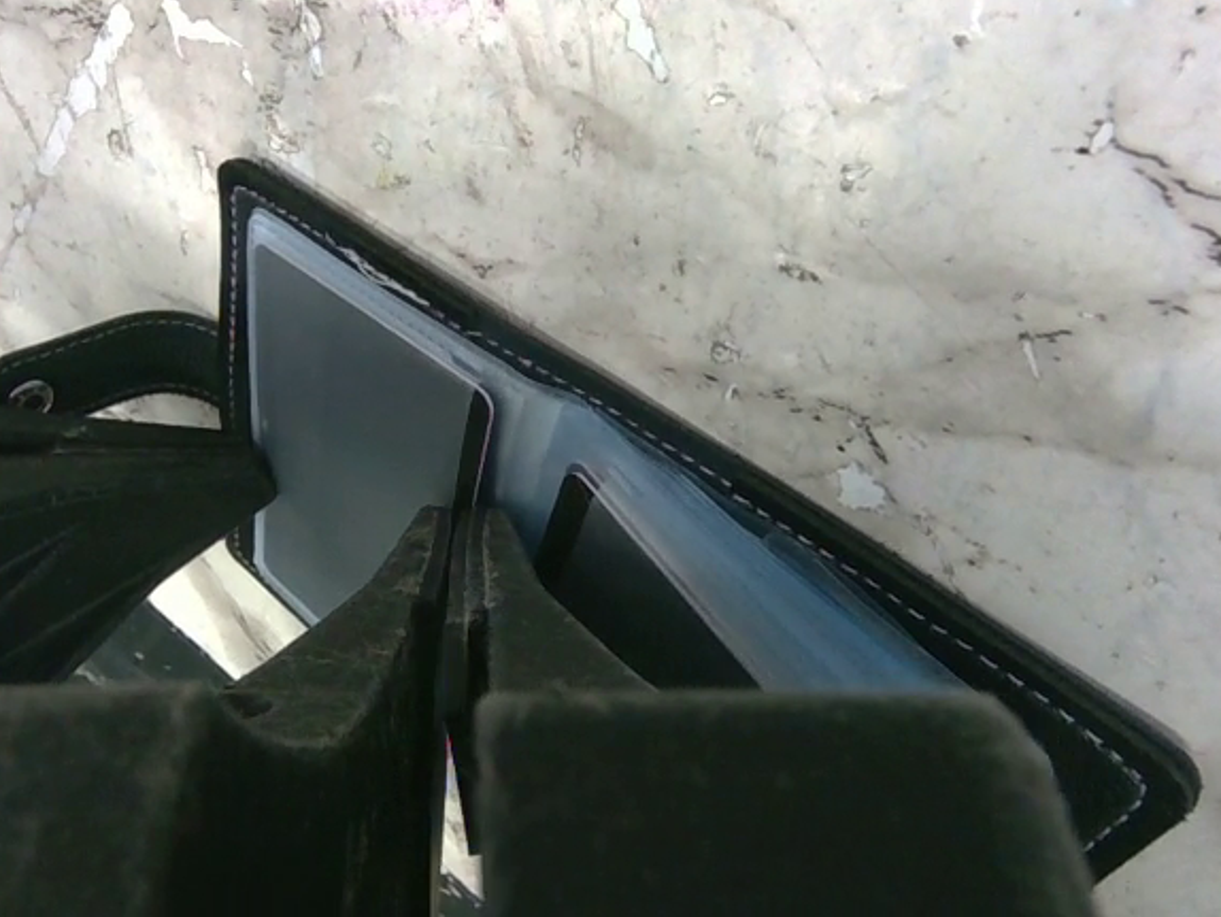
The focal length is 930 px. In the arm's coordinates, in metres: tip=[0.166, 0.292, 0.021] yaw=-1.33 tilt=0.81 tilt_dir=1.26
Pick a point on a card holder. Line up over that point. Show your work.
Card holder: at (1124, 769)
Going straight down, the gripper lands at: (494, 504)
Offset right in the picture: about 0.092 m
Offset up in the picture: about 0.006 m, ignoring height (the point only appears below the landing spot because of the viewpoint)
Picture right, in the arm's axes = (cos(yaw), sin(yaw)) = (cos(-1.33), sin(-1.33)) = (0.238, -0.971)
Picture up, in the arm's axes = (-sin(yaw), cos(yaw)) = (0.971, 0.238)
Move = offset right * picture right + offset up * picture up = 0.092 * (0.238, -0.971) + 0.006 * (0.971, 0.238) = (0.028, -0.088) m
Goal = tip + move = (0.166, 0.292) + (0.028, -0.088) = (0.194, 0.204) m
Length of the move = sqrt(0.028^2 + (-0.088)^2) = 0.092 m
Already lined up (within 0.02 m)? 0.092 >= 0.02, so no
